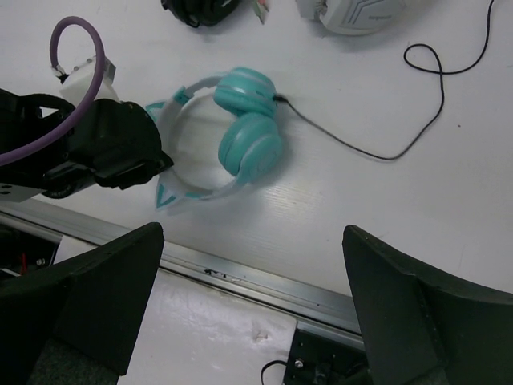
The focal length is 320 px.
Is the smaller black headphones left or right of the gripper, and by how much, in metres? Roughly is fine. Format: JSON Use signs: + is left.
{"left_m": 0.10}
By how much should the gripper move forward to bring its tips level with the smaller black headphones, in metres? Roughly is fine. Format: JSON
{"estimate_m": 0.42}
